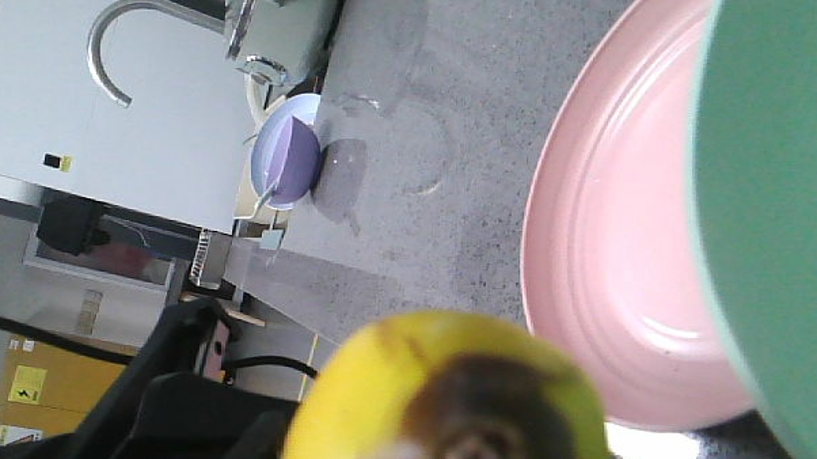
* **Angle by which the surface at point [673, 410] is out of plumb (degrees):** 47 deg
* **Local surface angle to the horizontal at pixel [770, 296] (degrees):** 68 deg
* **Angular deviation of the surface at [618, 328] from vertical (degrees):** 71 deg
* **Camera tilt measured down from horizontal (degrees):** 21 deg
